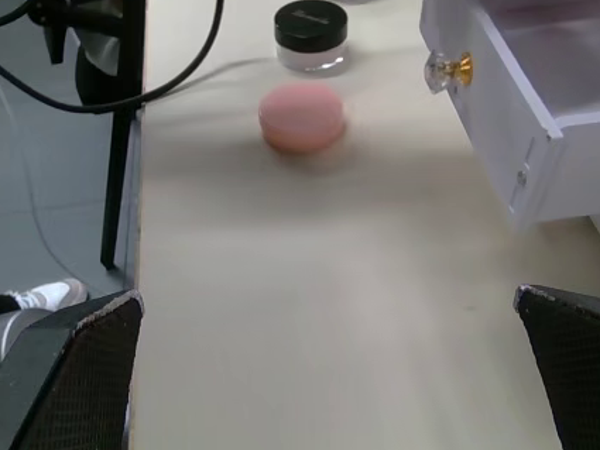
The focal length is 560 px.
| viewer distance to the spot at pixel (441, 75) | 258 millimetres |
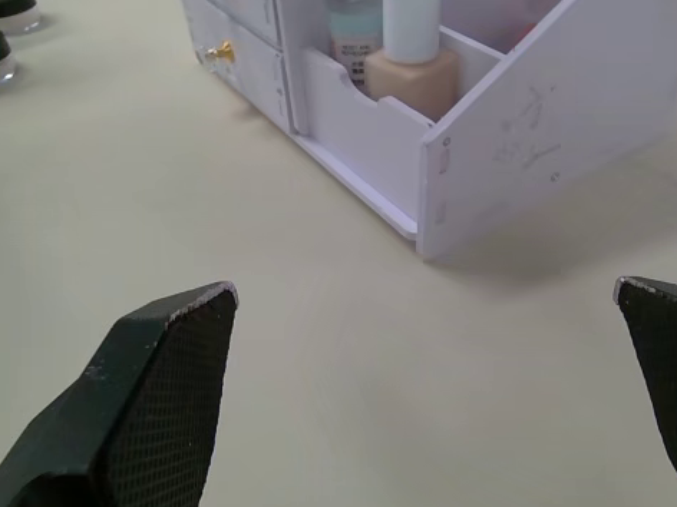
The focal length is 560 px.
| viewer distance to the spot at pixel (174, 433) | 73 millimetres |
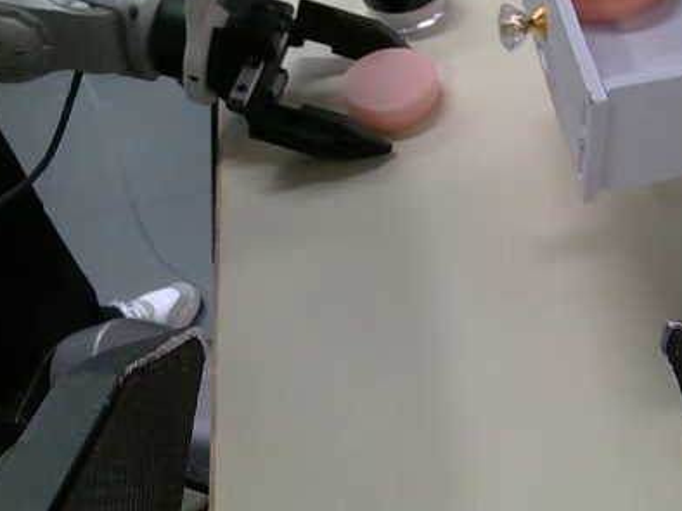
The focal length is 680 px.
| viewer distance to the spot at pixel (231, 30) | 368 millimetres |
